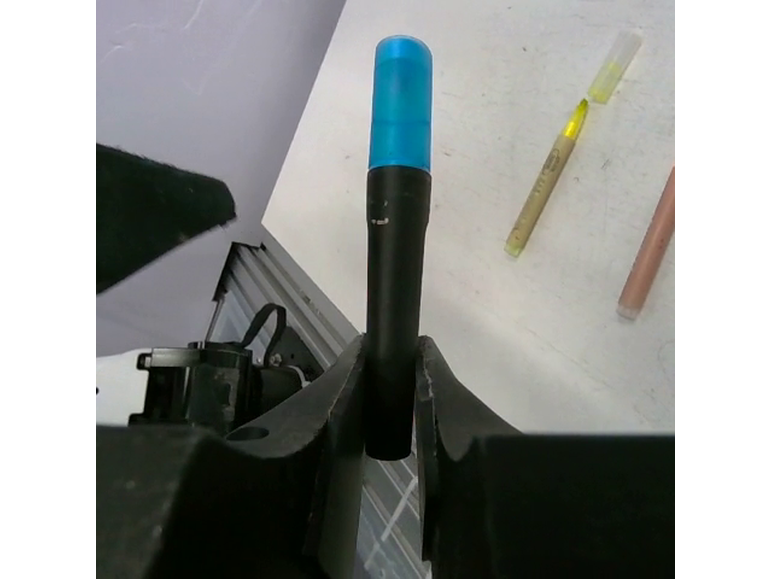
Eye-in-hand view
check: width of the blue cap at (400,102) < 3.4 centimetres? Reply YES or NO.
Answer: YES
